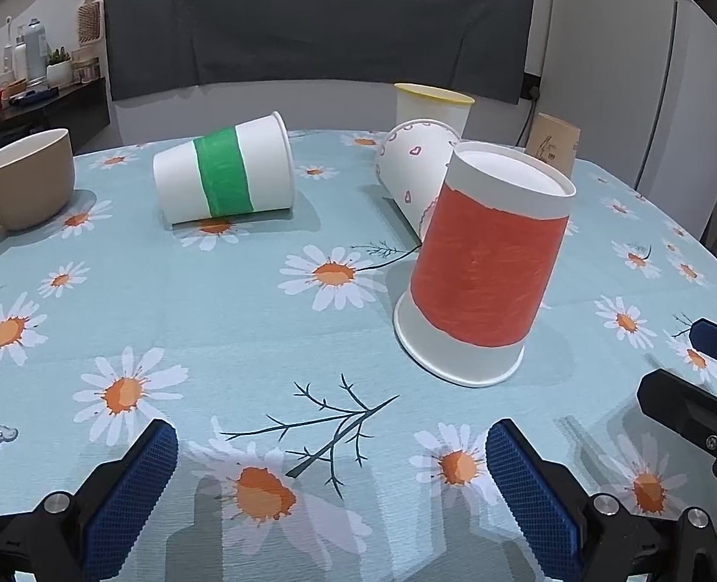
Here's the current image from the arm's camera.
Prompt: For this image, determine the depth of point x=117, y=342. [cm]
Response: 16.1 centimeters

Prompt: How far is point x=550, y=408 from point x=331, y=499 in cm?
Response: 11.1 centimeters

Prompt: Depth order question: does point x=331, y=499 come after point x=550, y=408 going away from the camera? Reply YES or NO.
Response: NO

Prompt: does point x=575, y=75 sit further than 40 centimeters away from the lens
Reply YES or NO.
Response: YES

Prompt: Need depth of point x=304, y=7 from the camera. [cm]
Response: 75.3 centimeters

Prompt: nearer the camera? point x=189, y=509 or point x=486, y=382
Response: Point x=189, y=509

Prompt: Roughly how far is point x=304, y=7 from point x=117, y=342 in the actual scene in cm?
Response: 93.6 centimeters

